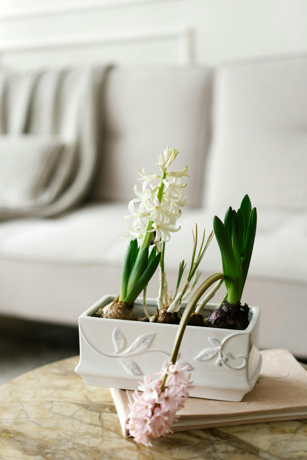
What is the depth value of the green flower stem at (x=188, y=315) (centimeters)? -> ~81.6 cm.
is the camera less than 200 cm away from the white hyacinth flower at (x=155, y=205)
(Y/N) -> Y.
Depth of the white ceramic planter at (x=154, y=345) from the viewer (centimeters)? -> ~87.8 cm.
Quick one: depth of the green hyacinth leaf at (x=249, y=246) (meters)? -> ~0.893 m.
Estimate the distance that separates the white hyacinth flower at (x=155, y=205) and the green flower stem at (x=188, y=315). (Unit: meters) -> ~0.158 m.
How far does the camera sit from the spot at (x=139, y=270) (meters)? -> ~0.902 m.
